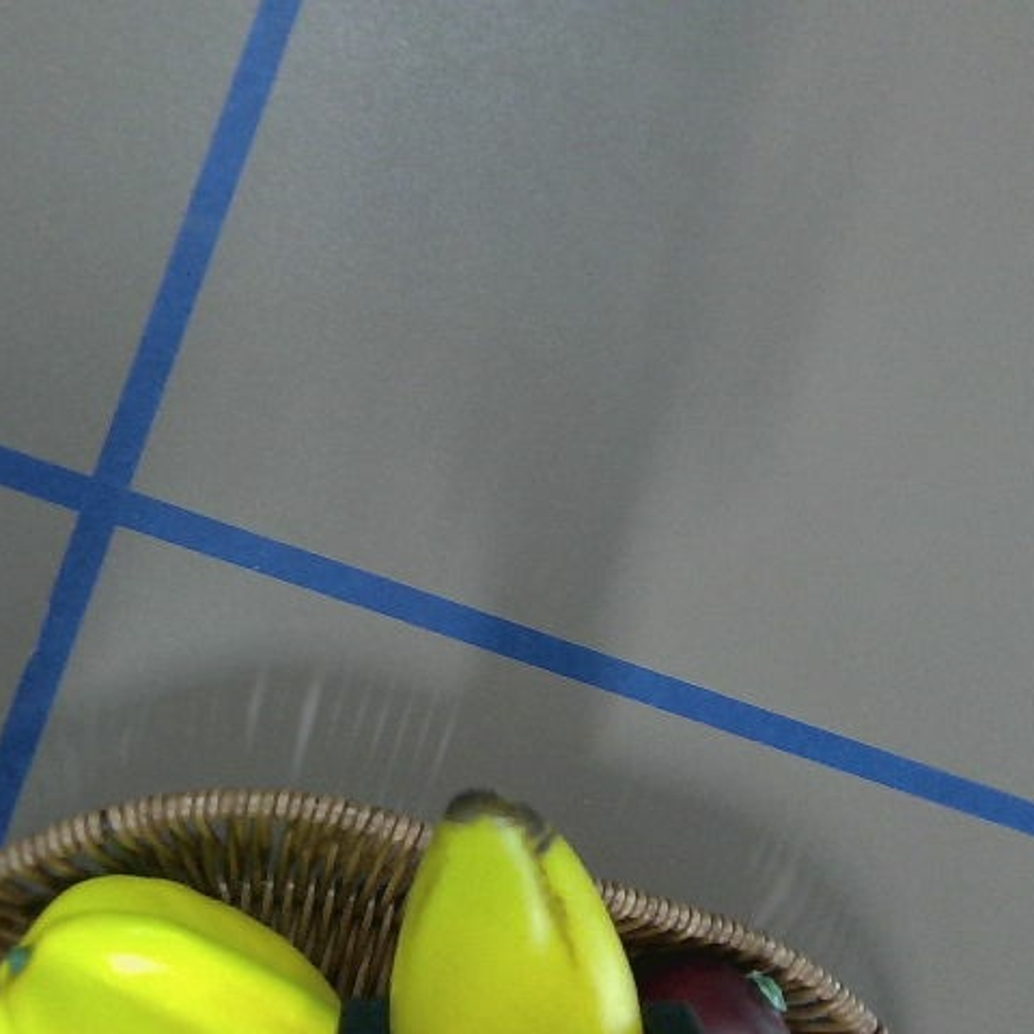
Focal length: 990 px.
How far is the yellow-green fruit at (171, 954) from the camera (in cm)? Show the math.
Real size: about 6.7 cm
Edges: (9, 954), (300, 954)
Apparent size = 300 - 9 = 291 px
Distance = focal length * real size / apparent size = 990 * 6.7 / 291 = 22.8 cm
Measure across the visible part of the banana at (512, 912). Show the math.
Real size: about 4.0 cm
Edges: (406, 912), (606, 912)
Apparent size = 606 - 406 = 200 px
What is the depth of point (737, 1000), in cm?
24.9
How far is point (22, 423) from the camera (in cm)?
26.5
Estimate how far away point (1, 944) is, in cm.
24.9
